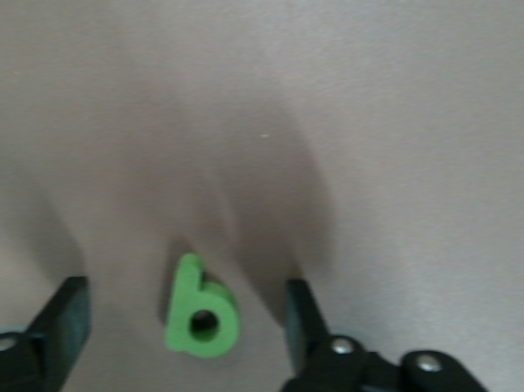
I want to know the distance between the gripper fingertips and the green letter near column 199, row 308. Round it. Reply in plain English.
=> The green letter near column 199, row 308 sits 2 cm from the gripper's fingertips.
